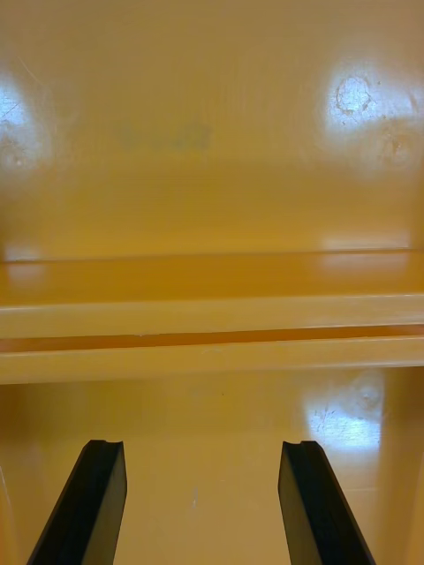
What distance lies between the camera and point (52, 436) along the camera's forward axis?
23.7 cm

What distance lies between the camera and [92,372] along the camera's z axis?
0.498 feet

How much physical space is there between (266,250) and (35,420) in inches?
7.47

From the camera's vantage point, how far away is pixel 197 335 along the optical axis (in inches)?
5.87

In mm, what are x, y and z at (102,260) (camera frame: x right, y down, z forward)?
(-59, -12, 202)

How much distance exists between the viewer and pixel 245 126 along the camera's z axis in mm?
185

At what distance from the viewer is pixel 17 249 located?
0.660ft

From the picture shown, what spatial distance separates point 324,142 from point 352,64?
0.130 feet

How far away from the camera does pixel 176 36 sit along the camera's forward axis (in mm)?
172

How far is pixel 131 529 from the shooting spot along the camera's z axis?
0.263 meters

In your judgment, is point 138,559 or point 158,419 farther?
point 138,559

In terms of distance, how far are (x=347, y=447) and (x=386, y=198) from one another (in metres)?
0.173

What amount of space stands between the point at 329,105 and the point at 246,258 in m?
0.092

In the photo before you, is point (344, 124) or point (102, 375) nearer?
point (102, 375)

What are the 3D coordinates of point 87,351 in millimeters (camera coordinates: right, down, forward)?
(-50, 30, 149)

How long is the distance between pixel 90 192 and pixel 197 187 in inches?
2.33

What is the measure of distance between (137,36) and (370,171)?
141 mm

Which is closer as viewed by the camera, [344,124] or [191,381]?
[344,124]

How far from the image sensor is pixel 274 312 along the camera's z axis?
0.147 meters

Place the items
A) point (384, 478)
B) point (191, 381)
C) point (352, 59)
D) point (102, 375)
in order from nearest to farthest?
point (102, 375) < point (352, 59) < point (191, 381) < point (384, 478)

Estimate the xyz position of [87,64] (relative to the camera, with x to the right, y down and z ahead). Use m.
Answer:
(-0.059, -0.111, 0.175)

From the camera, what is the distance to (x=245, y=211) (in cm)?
19.8

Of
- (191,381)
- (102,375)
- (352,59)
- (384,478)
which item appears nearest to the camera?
(102,375)
